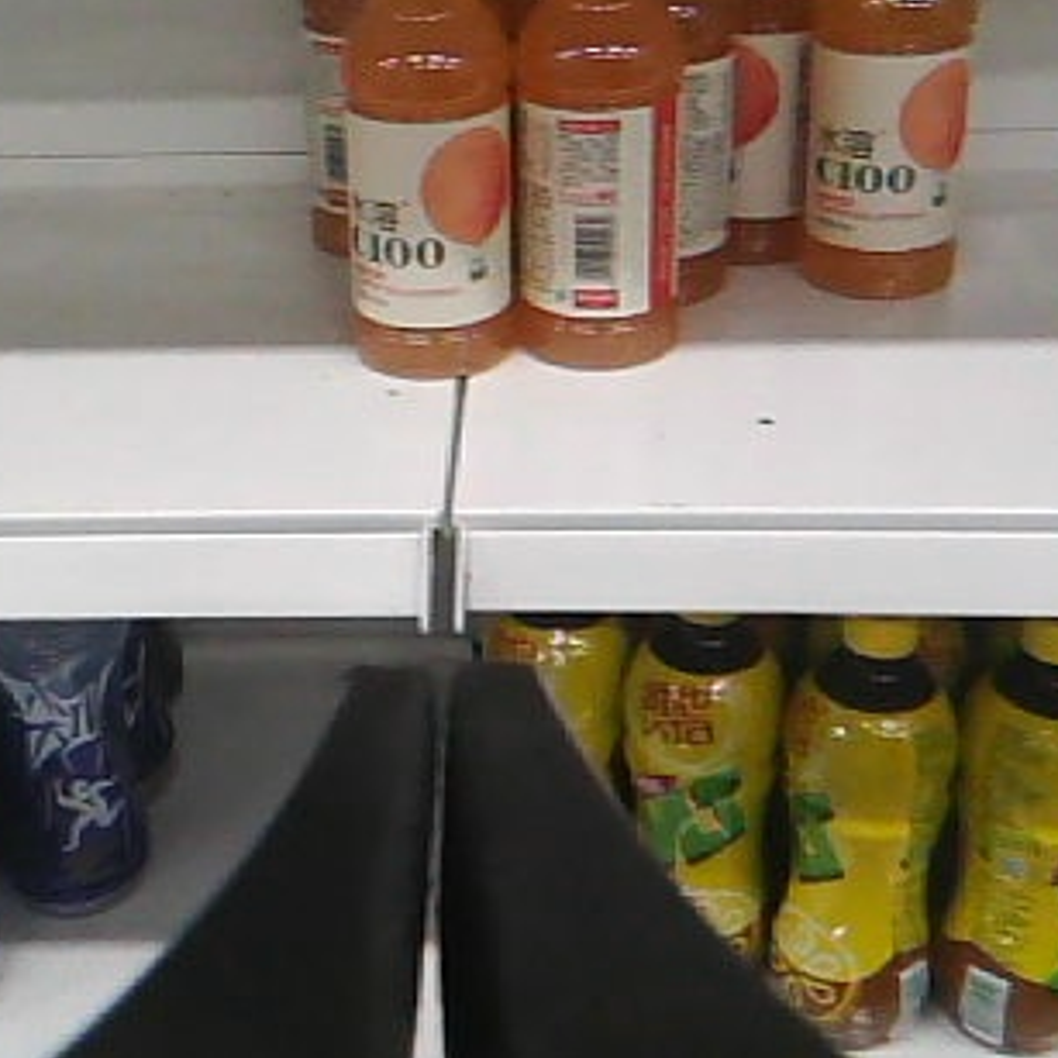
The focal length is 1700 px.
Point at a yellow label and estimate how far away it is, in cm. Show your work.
Position in the image: (870, 777)
Edge pixels: (791, 825), (931, 847)
Size in pixels = √((931 − 791)² + (847 − 825)²) = 142 px
Actual size ≈ 5.5 cm
Depth = focal length × actual size ÷ size in pixels = 1700 × 5.5 ÷ 142 = 65.8 cm
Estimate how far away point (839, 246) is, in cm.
71.0
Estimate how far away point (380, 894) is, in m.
0.085
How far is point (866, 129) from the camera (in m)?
0.683
